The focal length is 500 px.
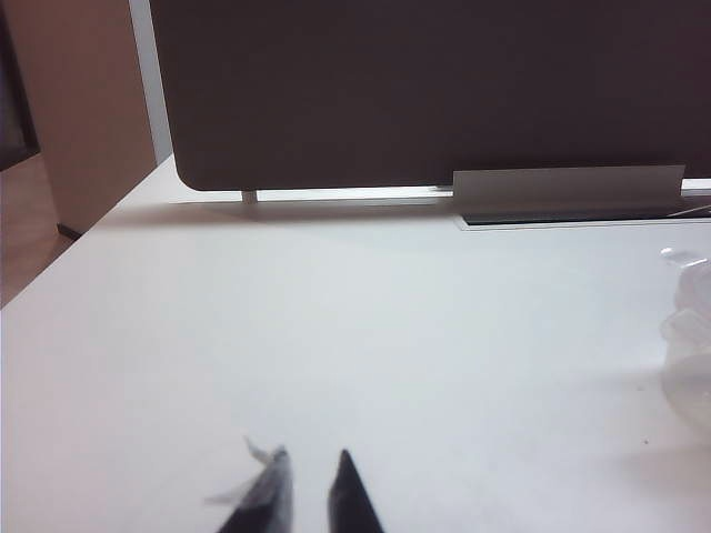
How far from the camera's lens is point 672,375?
399 mm

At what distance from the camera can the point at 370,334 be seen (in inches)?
17.94

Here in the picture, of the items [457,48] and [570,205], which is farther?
[570,205]

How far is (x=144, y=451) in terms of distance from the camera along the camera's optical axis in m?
0.330

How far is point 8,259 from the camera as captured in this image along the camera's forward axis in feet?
6.669

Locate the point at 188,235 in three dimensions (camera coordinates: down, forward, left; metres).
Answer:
(-0.043, 0.678, 0.237)

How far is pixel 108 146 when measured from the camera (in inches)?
72.42

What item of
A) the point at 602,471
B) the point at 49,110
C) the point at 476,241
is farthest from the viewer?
the point at 49,110

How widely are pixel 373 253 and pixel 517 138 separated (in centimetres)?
31.8

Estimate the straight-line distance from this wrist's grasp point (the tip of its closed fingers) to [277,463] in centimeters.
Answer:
24.4

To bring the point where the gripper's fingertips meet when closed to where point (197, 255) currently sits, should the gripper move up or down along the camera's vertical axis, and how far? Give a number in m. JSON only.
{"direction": "up", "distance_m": 0.052}

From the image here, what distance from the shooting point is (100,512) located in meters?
0.287

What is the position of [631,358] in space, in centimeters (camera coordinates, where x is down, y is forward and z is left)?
(7.5, 42.2, -22.2)

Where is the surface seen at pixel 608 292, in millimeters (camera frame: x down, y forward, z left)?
(26, 527, -253)

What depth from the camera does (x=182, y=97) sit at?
0.710 m

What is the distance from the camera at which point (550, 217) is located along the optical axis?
2.436ft

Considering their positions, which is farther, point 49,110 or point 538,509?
point 49,110

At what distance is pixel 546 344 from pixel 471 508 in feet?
0.627

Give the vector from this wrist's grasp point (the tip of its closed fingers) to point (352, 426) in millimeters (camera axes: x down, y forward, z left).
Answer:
(72, 253, -1)

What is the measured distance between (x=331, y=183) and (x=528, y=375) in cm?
47.9

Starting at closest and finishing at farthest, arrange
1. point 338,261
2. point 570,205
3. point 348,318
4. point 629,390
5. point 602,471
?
point 602,471, point 629,390, point 348,318, point 338,261, point 570,205

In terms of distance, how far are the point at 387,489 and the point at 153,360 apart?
0.752ft

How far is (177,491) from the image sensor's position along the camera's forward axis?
0.987 ft

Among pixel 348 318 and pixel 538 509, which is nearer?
pixel 538 509

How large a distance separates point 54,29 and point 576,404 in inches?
83.06

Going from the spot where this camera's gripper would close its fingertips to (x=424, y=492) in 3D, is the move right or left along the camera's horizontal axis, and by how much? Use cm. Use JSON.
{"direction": "right", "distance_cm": 4.5}

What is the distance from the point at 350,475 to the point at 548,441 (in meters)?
0.132
